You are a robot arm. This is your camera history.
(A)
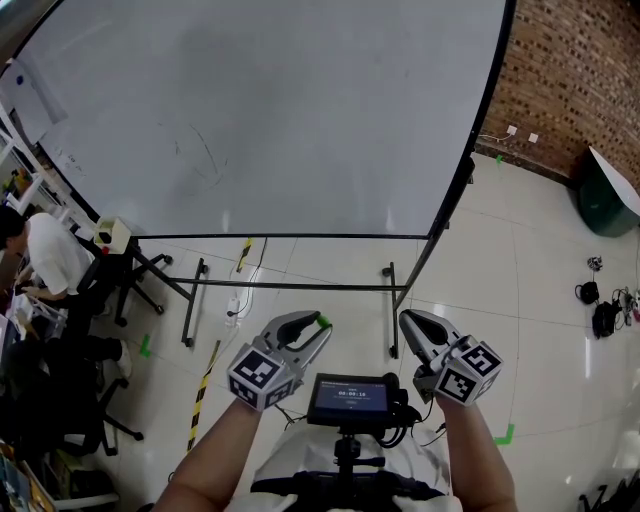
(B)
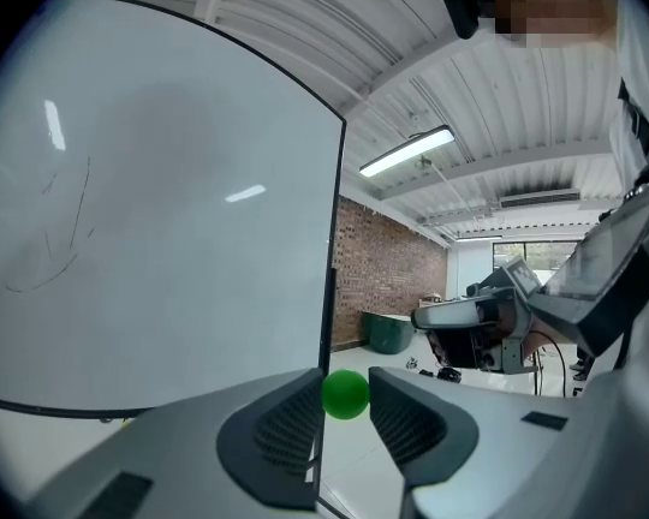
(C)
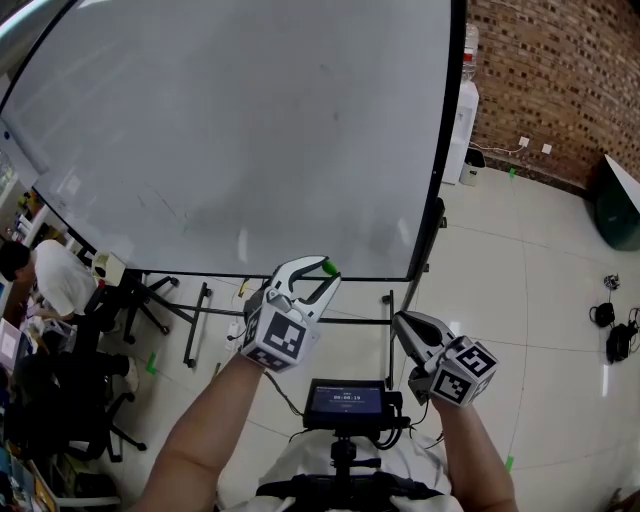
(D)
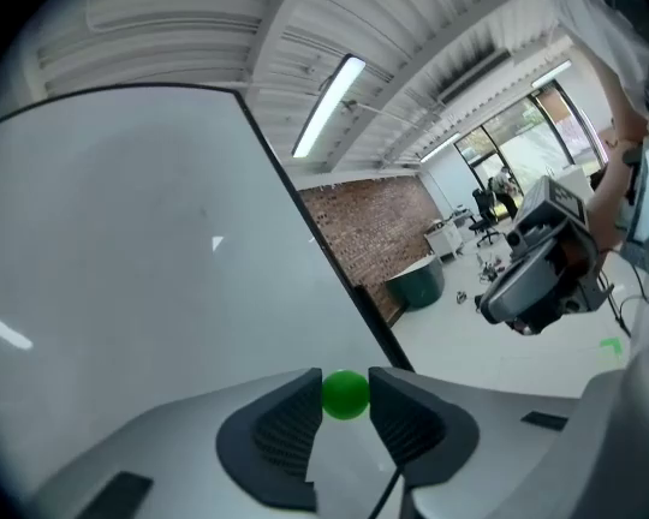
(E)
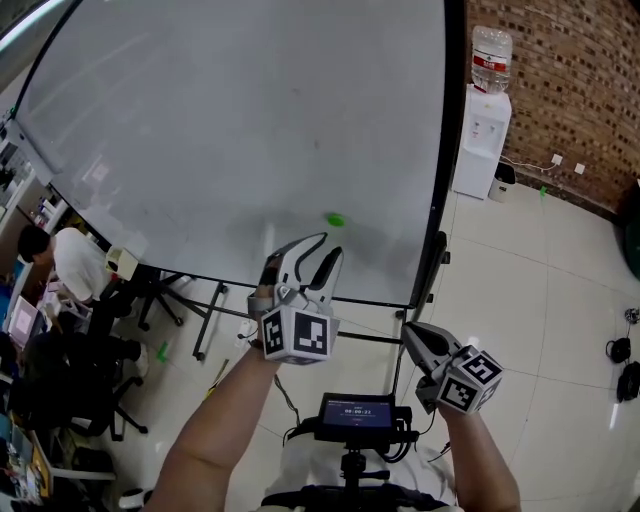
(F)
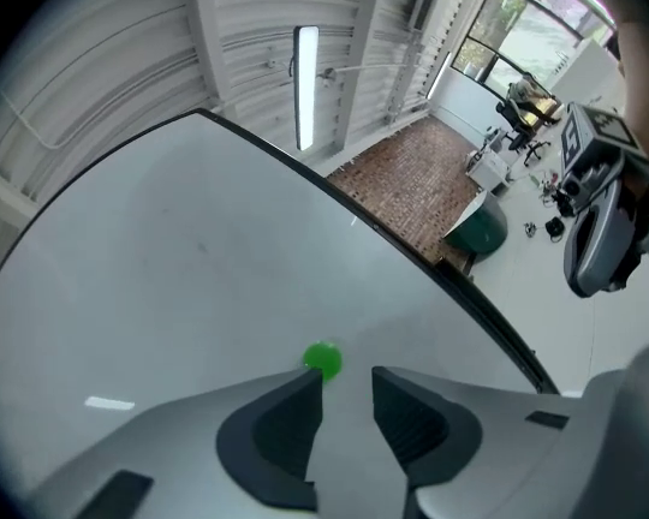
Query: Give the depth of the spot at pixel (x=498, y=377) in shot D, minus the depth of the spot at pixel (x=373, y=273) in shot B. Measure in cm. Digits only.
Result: -246.3
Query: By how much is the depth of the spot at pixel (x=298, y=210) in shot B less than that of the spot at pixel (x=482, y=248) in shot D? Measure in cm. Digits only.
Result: 216.7
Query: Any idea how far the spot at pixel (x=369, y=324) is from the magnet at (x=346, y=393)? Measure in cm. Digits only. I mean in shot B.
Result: 330.5
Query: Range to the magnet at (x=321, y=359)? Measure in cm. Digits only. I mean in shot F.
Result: 15.4
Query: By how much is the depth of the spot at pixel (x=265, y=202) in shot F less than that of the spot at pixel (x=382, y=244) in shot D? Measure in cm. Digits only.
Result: 282.5
